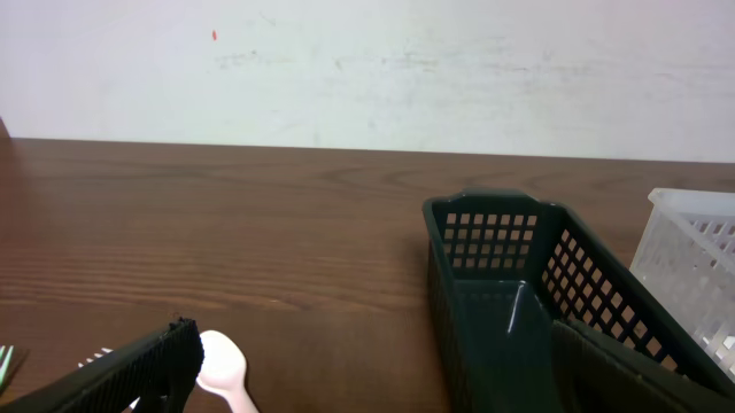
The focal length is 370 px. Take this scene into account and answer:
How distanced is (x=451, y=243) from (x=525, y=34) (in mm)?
379

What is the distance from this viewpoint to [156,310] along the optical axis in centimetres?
30.8

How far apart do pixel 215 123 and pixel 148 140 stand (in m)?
0.119

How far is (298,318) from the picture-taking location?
30.9cm

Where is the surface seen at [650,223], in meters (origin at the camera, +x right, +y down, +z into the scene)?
(0.266, 0.015, 0.350)

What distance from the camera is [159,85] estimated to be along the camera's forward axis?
0.568m

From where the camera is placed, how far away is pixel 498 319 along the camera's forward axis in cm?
31.7

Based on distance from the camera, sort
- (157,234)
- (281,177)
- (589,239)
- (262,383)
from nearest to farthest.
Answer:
1. (262,383)
2. (589,239)
3. (157,234)
4. (281,177)

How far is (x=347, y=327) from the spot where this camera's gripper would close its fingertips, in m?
0.217

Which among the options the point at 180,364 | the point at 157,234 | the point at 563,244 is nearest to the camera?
the point at 180,364

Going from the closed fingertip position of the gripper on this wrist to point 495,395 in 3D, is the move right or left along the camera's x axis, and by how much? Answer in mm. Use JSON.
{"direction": "right", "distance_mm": 88}

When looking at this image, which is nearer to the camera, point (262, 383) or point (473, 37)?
point (262, 383)

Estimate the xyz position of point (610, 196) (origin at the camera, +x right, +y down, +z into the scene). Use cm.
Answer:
(33.1, -1.5, 51.1)

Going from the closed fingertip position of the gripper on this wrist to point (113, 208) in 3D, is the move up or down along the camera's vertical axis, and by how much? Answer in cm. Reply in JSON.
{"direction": "up", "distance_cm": 3.3}

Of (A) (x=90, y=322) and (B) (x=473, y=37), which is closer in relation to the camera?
(A) (x=90, y=322)

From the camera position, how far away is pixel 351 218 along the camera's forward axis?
0.440m

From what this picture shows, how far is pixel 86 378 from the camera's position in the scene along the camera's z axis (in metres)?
0.065

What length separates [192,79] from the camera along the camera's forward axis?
56.5 cm

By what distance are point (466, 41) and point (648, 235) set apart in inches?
13.89

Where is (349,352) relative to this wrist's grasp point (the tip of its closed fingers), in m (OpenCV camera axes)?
(-0.015, 0.077, 0.187)

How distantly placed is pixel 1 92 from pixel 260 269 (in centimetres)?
55.5

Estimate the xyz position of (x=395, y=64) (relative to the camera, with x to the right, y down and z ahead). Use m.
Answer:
(0.038, -0.214, 0.558)

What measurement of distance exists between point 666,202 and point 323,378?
1.144 ft

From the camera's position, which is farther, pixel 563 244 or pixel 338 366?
pixel 563 244

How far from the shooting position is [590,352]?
0.075 metres

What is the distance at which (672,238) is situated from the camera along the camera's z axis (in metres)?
0.320

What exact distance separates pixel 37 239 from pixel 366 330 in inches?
14.11
